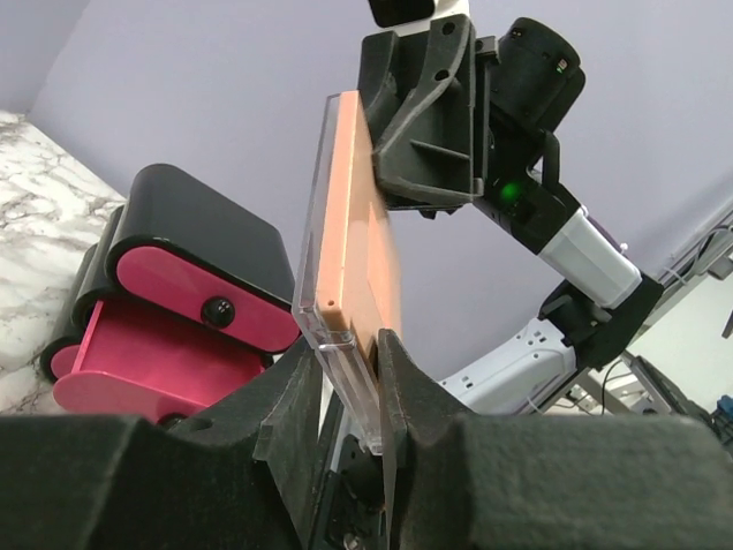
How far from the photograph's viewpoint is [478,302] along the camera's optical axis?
0.829 m

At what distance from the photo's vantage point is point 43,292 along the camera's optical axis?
49.8 cm

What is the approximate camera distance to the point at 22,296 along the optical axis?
0.474 metres

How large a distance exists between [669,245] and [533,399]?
0.354 metres

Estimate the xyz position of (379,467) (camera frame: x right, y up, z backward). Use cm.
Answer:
(1.6, -23.7, -55.2)

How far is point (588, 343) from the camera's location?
51.8 cm

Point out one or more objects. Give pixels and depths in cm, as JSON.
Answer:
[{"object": "black box", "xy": [195, 235], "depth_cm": 42.0}, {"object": "compact", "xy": [349, 195], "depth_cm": 14.8}]

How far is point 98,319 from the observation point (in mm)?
387

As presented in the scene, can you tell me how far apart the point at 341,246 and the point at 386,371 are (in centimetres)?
4.4

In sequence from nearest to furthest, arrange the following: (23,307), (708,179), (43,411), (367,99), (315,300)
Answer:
(315,300) → (367,99) → (43,411) → (23,307) → (708,179)

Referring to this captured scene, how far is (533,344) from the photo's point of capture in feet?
1.766

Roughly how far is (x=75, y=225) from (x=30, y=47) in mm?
326

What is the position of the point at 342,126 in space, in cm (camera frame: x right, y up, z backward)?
(-0.9, 5.7, -17.3)

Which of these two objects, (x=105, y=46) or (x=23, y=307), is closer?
(x=23, y=307)

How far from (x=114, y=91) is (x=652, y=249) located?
968 mm

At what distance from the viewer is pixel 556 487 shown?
30 mm

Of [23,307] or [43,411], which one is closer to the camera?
[43,411]

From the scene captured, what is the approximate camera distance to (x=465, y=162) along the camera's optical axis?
0.243 meters
